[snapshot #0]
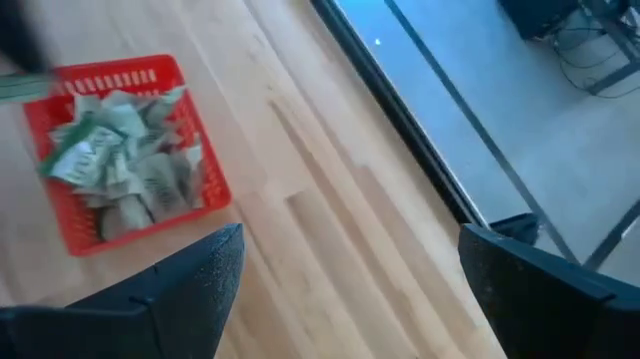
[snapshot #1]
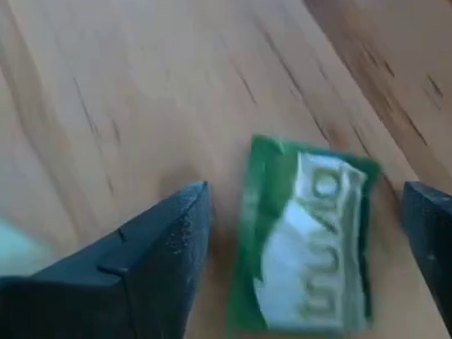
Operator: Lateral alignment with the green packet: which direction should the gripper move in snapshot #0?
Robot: Left.
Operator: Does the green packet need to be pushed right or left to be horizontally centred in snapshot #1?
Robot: Left.
